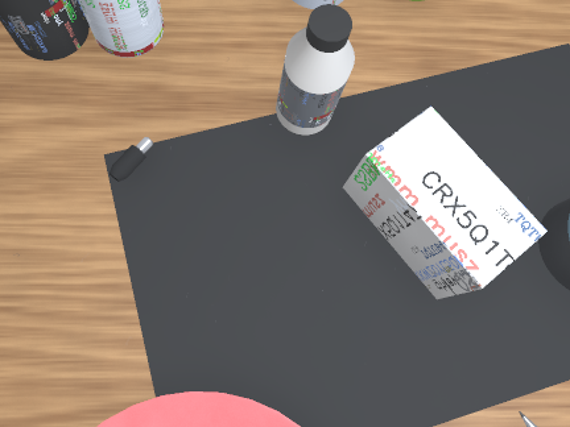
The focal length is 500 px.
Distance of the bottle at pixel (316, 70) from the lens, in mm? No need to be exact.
356 mm
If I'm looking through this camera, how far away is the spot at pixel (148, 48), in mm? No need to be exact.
447 mm
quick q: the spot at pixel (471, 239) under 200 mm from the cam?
no
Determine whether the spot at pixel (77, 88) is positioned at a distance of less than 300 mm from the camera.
no
